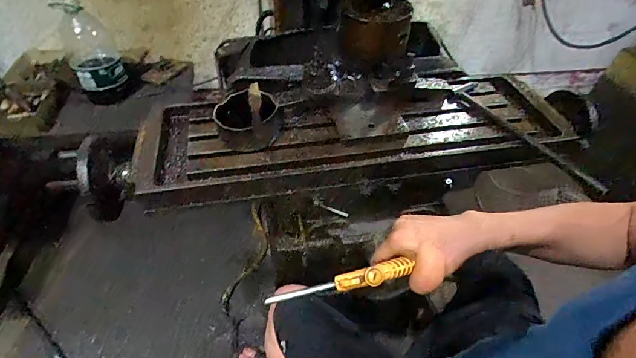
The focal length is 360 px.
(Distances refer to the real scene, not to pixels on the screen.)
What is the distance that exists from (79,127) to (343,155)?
50.31 inches

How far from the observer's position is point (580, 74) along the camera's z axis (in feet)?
7.564

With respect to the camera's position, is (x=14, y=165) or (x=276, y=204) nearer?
(x=276, y=204)

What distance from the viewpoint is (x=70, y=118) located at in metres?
1.408

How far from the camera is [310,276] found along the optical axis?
80.7 centimetres

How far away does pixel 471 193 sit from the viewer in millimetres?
757

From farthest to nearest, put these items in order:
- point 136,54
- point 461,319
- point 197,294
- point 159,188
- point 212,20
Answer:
point 212,20, point 136,54, point 197,294, point 461,319, point 159,188

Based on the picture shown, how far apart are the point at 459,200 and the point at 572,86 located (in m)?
2.211

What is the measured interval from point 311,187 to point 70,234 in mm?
1207

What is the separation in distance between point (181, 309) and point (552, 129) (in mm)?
1280

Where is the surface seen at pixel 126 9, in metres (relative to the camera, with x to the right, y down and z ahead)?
(-0.832, -0.735, 1.569)

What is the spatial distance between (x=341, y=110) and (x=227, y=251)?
2.797 ft

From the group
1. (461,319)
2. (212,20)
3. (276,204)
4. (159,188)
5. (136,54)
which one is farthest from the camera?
(212,20)

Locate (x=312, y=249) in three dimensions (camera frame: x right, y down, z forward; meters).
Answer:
(-0.012, 0.149, 0.763)

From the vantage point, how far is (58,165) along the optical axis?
1.418m

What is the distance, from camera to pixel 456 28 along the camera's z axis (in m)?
1.969

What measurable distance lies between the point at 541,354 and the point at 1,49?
7.110 feet

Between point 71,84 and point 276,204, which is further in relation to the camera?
point 71,84

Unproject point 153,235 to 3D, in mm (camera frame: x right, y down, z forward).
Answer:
(-593, 204, 1304)

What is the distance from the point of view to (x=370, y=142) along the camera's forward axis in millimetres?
654

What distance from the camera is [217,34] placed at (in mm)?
1675

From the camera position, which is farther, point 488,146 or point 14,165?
point 14,165

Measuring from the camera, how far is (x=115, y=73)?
1.360 m
